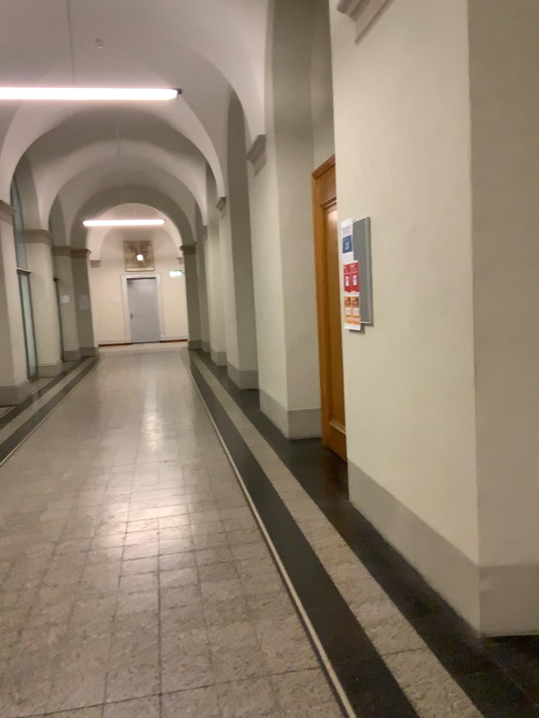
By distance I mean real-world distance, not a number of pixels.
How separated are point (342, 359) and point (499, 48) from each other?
2.24m

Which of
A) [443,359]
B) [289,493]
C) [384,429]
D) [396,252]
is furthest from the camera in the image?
[289,493]

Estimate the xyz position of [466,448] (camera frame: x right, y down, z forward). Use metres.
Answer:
(0.80, 0.40, 2.40)

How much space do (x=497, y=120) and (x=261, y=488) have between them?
301 cm

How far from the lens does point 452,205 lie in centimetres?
237

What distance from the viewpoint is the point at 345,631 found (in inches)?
97.5

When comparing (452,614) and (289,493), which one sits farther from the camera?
(289,493)

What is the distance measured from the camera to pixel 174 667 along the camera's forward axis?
2.30m

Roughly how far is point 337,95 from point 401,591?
9.52 feet

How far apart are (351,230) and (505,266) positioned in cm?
145

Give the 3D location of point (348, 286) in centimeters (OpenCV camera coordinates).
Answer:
(50, -40, 369)

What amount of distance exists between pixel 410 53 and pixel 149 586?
111 inches

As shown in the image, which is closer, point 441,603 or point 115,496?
point 441,603

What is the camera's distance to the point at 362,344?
3.58 metres

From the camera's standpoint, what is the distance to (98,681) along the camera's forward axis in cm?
224

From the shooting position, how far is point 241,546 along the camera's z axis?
132 inches

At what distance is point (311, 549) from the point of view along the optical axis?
3.29 metres

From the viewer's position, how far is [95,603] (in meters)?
2.81

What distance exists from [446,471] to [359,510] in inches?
51.7

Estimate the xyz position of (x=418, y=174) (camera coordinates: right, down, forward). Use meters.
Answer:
(0.67, -0.79, 2.64)

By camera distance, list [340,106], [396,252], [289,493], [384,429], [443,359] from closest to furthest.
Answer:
[443,359]
[396,252]
[384,429]
[340,106]
[289,493]

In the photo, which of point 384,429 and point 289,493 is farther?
point 289,493

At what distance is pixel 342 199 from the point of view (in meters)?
3.68
